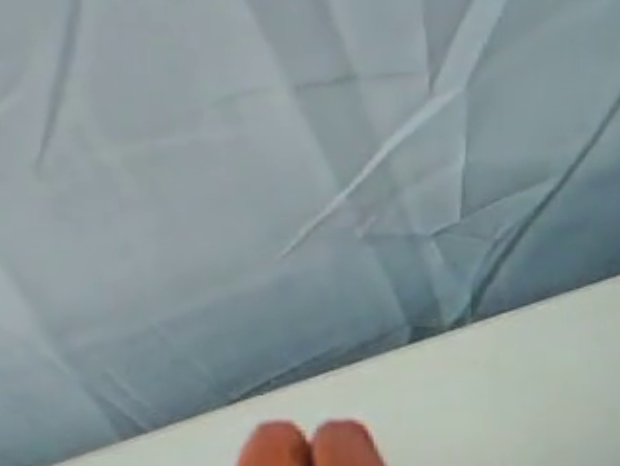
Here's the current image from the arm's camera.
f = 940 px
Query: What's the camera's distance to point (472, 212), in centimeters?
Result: around 37.8 centimeters
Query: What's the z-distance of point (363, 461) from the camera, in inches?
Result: around 4.0 inches
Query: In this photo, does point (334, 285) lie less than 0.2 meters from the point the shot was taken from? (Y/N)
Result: N
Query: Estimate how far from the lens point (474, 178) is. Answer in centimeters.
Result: around 36.4 centimeters
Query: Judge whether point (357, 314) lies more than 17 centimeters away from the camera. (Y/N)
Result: Y
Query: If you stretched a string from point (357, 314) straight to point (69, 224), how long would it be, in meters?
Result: around 0.131 meters
